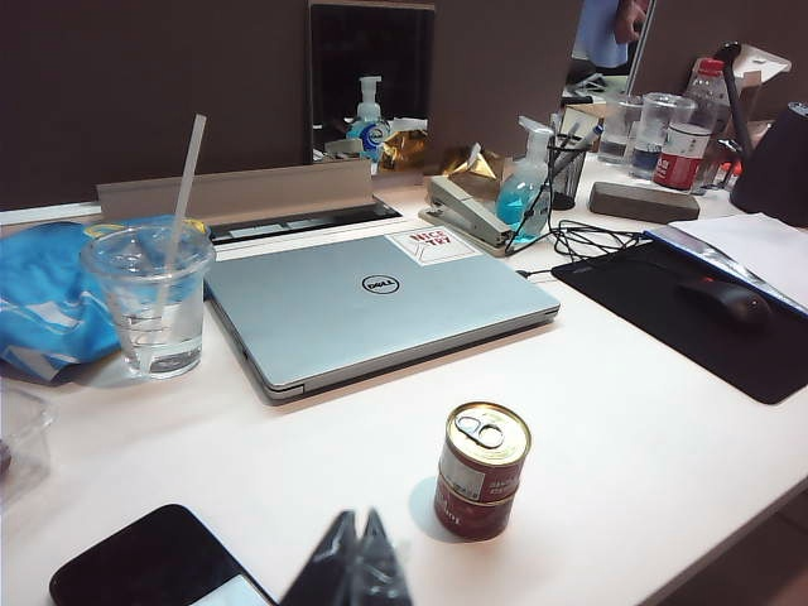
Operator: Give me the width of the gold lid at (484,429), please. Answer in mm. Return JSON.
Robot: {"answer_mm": 53}
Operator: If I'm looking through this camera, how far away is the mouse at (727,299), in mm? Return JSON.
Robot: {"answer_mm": 643}
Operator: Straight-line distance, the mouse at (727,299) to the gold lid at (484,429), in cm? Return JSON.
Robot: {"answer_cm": 42.1}
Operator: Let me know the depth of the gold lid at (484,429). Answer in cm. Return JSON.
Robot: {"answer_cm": 36.5}
